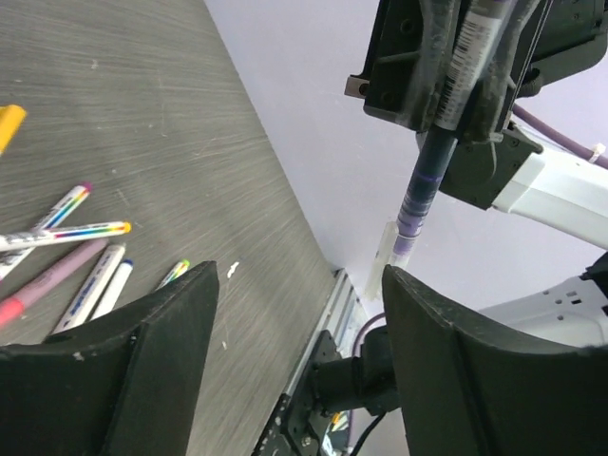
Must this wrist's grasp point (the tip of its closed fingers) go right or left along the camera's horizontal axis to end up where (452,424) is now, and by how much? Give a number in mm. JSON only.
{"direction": "right", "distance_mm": 34}

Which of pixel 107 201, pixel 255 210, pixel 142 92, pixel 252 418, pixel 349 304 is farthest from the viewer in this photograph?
pixel 349 304

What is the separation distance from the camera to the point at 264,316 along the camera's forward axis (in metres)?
0.45

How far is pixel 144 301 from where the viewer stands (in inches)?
3.96

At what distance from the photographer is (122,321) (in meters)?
0.09

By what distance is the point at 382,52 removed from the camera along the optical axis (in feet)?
0.55

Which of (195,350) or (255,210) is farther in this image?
(255,210)

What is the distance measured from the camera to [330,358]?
54.6 cm

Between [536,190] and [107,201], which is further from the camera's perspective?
[107,201]

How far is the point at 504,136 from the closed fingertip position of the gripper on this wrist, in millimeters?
187

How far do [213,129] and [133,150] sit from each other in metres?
0.17

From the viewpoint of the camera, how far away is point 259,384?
0.40m

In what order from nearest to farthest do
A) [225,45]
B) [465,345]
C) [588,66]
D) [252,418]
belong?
[465,345] < [588,66] < [252,418] < [225,45]

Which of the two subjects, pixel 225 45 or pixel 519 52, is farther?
pixel 225 45

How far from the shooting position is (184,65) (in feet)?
1.62

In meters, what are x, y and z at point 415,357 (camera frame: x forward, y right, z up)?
(0.103, 0.031, -0.036)

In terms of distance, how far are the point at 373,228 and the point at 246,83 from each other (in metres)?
0.36

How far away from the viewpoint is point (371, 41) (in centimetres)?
18.1

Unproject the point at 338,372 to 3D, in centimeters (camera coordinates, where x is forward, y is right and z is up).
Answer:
(46.5, 4.3, -17.9)

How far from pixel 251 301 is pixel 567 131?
53.9 cm

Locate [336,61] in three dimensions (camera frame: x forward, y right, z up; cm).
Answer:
(64.5, 5.7, 29.3)

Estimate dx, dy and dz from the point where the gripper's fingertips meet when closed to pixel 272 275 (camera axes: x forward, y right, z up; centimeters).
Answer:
(35.4, -4.1, -4.4)

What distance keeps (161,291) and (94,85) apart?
1.032ft

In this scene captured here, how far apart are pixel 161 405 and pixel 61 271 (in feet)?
0.65

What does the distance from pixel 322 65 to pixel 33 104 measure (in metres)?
0.48

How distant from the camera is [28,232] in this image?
22.5 cm

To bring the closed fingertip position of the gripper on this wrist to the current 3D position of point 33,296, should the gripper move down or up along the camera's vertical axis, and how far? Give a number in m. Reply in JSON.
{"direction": "down", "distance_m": 0.024}
